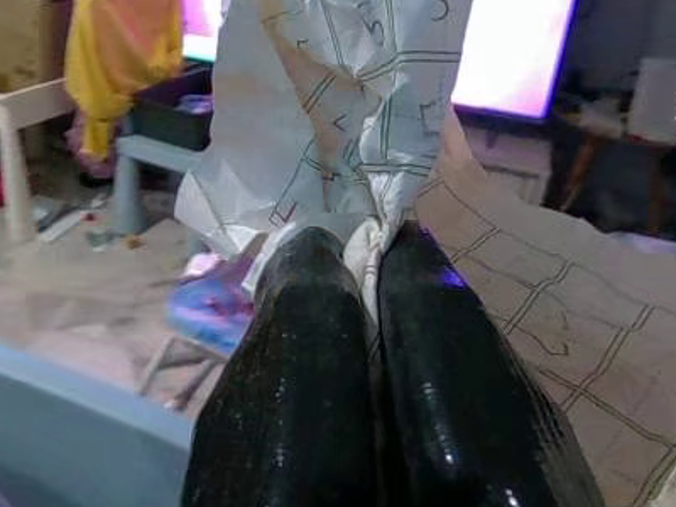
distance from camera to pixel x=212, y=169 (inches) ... 5.5
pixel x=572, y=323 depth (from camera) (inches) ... 4.9
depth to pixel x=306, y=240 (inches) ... 3.3
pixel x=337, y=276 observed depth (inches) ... 2.9
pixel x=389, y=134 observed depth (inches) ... 3.8
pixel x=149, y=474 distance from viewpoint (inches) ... 16.5
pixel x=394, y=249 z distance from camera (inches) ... 3.3
